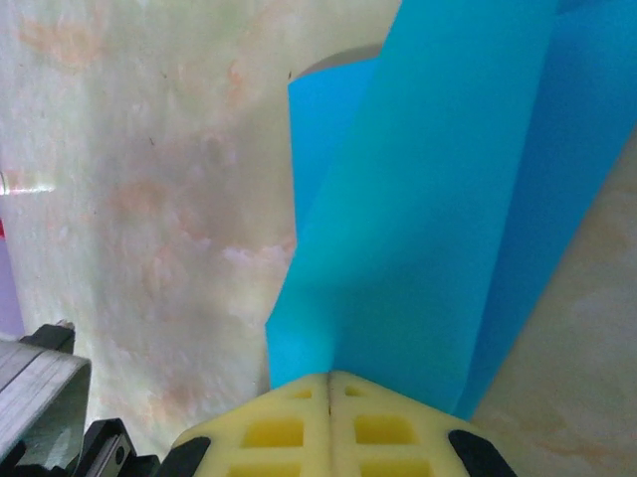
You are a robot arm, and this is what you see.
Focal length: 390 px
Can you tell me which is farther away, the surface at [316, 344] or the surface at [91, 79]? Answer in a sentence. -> Depth comparison of the surface at [316, 344] and the surface at [91, 79]: the farther is the surface at [91, 79].
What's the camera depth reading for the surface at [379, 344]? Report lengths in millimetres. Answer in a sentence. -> The surface at [379, 344] has a depth from the camera of 82 mm.
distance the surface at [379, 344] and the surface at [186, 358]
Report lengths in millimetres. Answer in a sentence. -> As the crow flies, the surface at [379, 344] to the surface at [186, 358] is 130 mm.
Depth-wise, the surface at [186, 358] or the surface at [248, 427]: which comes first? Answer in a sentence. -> Between the surface at [186, 358] and the surface at [248, 427], the one more in the foreground is the surface at [248, 427].
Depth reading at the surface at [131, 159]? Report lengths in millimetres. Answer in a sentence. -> The scene depth at the surface at [131, 159] is 190 mm.
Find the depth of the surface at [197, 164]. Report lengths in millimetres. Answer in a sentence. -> The camera is separated from the surface at [197, 164] by 148 mm.
